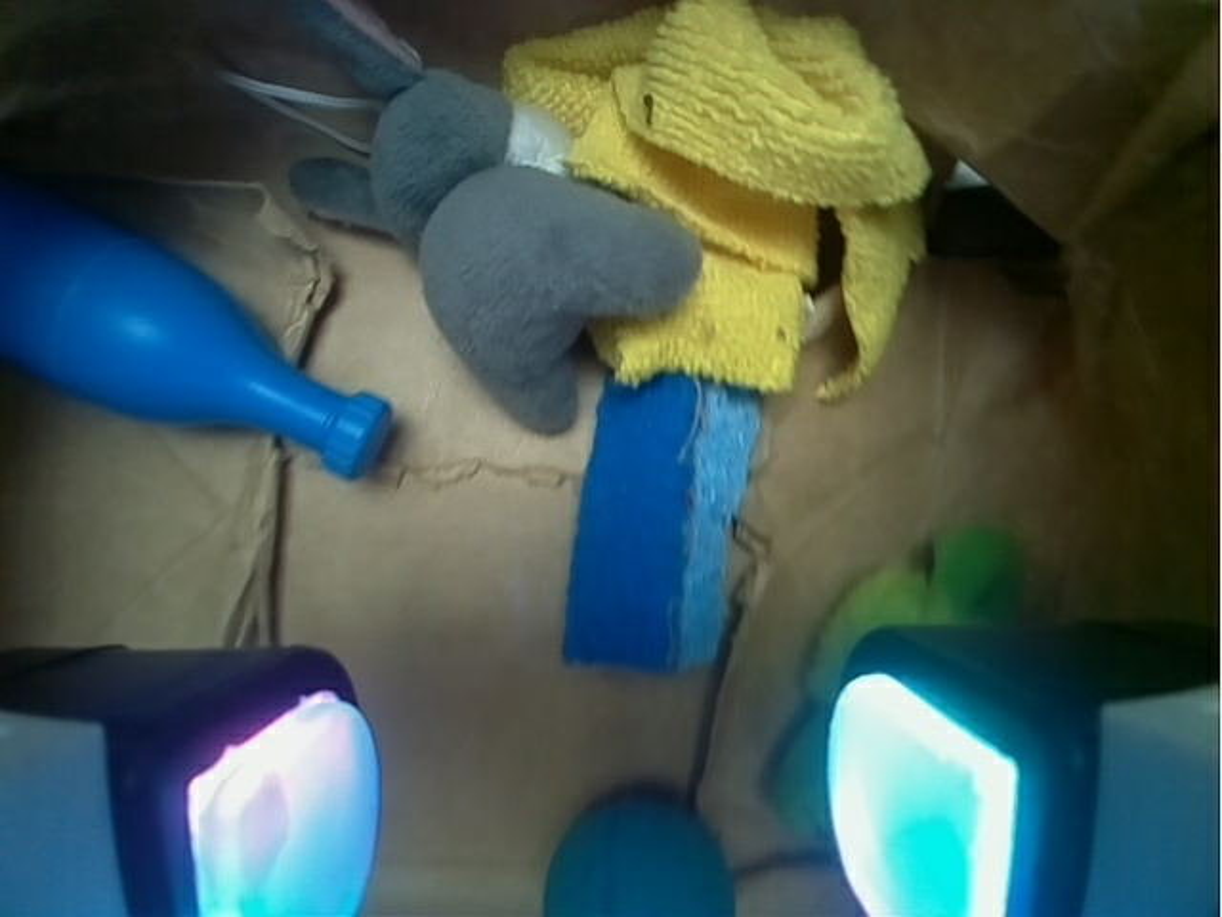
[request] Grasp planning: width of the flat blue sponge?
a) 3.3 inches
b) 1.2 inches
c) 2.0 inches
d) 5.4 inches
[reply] b
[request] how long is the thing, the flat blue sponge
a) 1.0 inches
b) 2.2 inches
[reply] b
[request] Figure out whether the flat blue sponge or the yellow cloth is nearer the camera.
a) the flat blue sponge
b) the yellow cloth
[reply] b
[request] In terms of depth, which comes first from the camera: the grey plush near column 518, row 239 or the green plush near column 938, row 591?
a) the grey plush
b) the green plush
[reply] a
